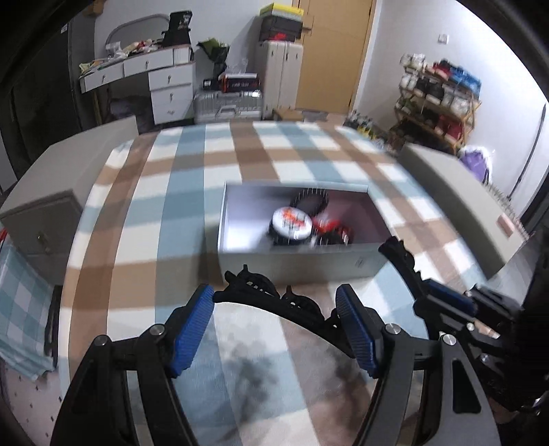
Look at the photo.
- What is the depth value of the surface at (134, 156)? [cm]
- ~37.0cm.
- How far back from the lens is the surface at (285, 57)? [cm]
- ~114.6cm.
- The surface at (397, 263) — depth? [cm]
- ~13.4cm.
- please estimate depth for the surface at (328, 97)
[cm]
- ~195.3cm.
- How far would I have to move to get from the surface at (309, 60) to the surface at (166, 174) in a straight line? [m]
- ~2.129m.
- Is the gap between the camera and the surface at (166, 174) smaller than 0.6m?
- Yes.
